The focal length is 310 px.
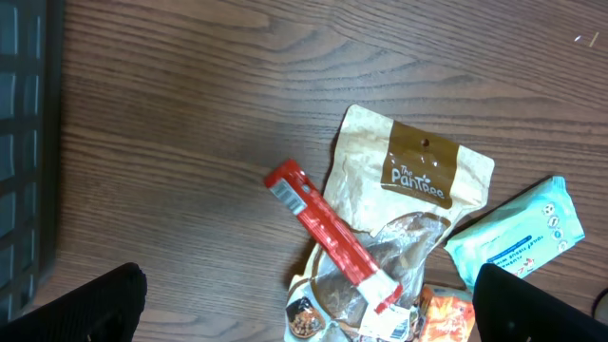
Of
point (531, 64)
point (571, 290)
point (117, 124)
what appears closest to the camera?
point (117, 124)

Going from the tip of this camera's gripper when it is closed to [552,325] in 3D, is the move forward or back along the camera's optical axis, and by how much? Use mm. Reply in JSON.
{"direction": "back", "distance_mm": 31}

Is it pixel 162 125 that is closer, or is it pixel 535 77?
pixel 162 125

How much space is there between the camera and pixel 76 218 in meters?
0.264

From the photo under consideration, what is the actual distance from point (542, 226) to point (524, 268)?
4.4 centimetres

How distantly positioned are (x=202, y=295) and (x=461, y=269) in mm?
255

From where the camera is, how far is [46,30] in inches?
8.00

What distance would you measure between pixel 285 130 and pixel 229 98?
5.4 cm

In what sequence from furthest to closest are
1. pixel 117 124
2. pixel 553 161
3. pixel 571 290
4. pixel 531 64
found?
pixel 571 290 > pixel 553 161 > pixel 531 64 > pixel 117 124

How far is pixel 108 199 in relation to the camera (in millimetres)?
263

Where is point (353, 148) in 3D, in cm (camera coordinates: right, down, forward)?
(4.1, -2.0, 26.4)

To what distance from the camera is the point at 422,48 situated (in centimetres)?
26.5

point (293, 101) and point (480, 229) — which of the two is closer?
point (293, 101)

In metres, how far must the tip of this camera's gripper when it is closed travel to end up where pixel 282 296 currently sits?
0.229

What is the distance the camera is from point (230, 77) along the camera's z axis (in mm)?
252

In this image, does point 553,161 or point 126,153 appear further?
point 553,161

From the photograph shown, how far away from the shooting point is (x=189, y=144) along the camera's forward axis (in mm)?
261

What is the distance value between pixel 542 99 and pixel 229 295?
353 mm

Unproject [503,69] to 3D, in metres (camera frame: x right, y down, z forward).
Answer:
(0.179, -0.092, 0.277)

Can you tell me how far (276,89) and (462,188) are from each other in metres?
0.187

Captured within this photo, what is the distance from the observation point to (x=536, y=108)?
28.9 centimetres

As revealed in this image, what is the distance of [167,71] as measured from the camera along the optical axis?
246 mm

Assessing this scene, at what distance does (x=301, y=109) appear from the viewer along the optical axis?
0.869 ft

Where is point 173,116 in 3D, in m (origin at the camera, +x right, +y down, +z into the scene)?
(-0.109, -0.046, 0.254)

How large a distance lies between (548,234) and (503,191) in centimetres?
5.7

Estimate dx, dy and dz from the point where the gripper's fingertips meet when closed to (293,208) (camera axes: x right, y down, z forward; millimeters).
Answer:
(-10, -2, 176)

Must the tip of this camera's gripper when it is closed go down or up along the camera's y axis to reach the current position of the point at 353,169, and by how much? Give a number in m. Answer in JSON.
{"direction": "up", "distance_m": 0.036}
